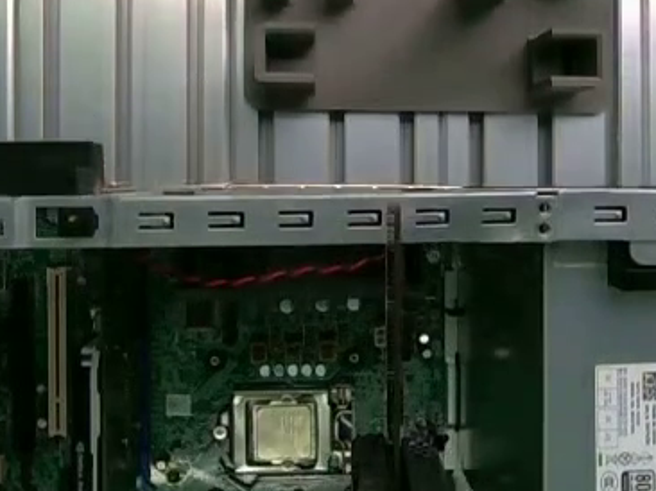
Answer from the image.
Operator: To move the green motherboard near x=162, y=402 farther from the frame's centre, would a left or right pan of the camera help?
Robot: right
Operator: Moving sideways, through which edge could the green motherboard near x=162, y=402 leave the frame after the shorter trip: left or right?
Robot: left
